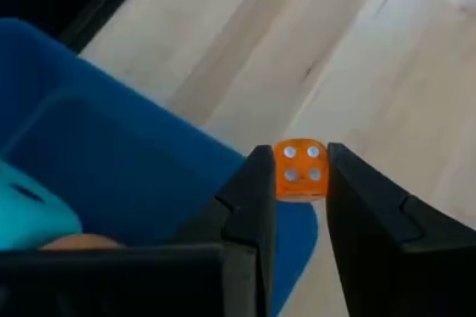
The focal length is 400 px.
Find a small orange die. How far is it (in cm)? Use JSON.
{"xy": [302, 172], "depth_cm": 10.1}
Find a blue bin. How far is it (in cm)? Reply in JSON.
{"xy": [66, 132], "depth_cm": 23.9}
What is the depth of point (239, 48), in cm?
25.8
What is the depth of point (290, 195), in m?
0.101
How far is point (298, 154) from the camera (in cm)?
10.3
